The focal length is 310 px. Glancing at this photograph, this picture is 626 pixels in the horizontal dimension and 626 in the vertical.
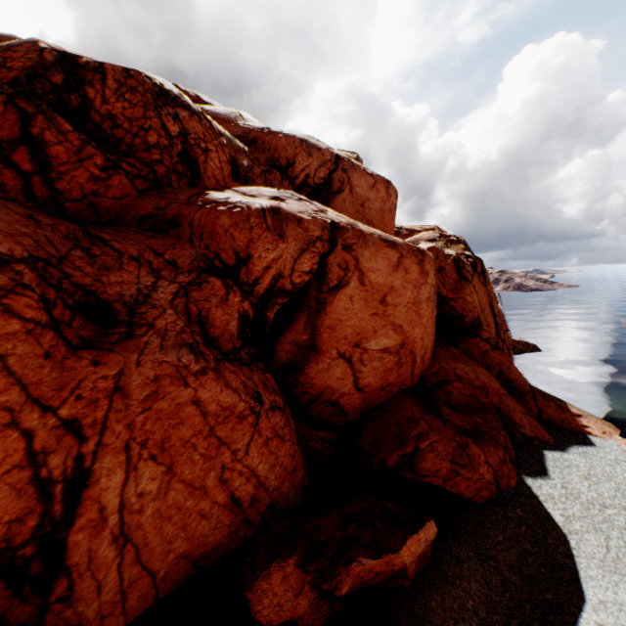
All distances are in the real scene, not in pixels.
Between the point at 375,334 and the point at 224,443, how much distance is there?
390 inches

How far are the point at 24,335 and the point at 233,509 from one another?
810cm

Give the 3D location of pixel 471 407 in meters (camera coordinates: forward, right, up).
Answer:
(16.75, 8.51, -5.05)

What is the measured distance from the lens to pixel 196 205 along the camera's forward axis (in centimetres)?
1409

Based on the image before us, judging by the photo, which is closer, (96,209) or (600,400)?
(96,209)

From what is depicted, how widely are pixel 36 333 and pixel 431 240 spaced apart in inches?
1173

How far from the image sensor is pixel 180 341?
36.0ft

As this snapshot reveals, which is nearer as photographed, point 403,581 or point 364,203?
point 403,581

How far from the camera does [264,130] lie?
26625mm

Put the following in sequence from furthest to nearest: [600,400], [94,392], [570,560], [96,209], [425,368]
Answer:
[600,400] > [425,368] > [96,209] > [570,560] > [94,392]

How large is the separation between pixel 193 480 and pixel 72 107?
16.4m

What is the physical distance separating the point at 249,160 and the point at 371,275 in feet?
45.3

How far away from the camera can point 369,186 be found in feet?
102

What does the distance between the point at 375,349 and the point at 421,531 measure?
364 inches

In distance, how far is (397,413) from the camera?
53.9 feet

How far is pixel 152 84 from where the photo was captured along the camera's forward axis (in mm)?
15594

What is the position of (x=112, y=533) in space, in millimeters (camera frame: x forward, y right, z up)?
(8477, -5417, -5973)

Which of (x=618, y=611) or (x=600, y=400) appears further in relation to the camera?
(x=600, y=400)

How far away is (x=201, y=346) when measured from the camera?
11.6 meters

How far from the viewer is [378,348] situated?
1745 centimetres

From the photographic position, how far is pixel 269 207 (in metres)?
14.9

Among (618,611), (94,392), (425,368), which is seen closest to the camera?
(94,392)

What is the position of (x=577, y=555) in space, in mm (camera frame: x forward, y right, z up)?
(11461, 9688, -8864)
